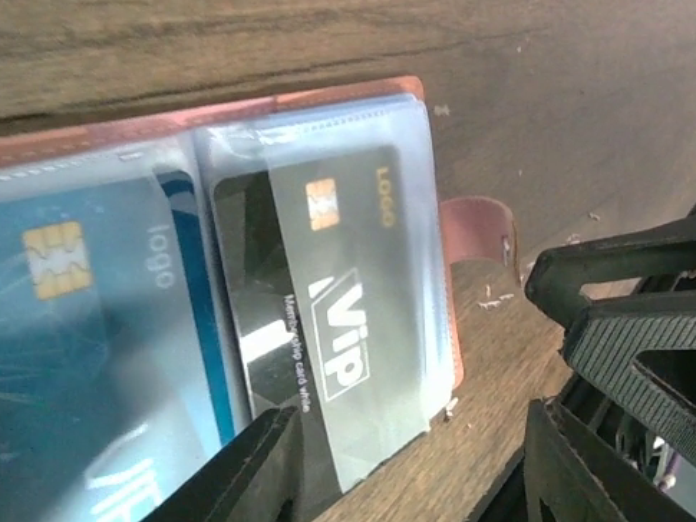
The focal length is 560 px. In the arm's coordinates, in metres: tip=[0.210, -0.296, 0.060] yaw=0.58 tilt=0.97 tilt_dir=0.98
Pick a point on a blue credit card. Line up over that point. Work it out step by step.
Blue credit card: pixel (88, 407)
Where the gripper would land: (257, 385)
Offset right in the picture ≈ -0.034 m
Offset up in the picture ≈ 0.007 m (as if seen from straight overhead; perspective puts the point's pixel below the landing spot)
Picture right, in the arm's axes = (cos(yaw), sin(yaw)) = (cos(0.58), sin(0.58)) = (0.836, 0.548)
Picture up, in the arm's axes = (-sin(yaw), cos(yaw)) = (-0.548, 0.836)
Move = offset right * picture right + offset up * picture up = -0.034 * (0.836, 0.548) + 0.007 * (-0.548, 0.836) = (-0.032, -0.013) m
Goal = tip + move = (0.210, -0.296) + (-0.032, -0.013) = (0.178, -0.309) m
Distance to move = sqrt((-0.032)^2 + (-0.013)^2) = 0.035 m
Lined up before moving (within 0.02 m)? 0.035 >= 0.02, so no
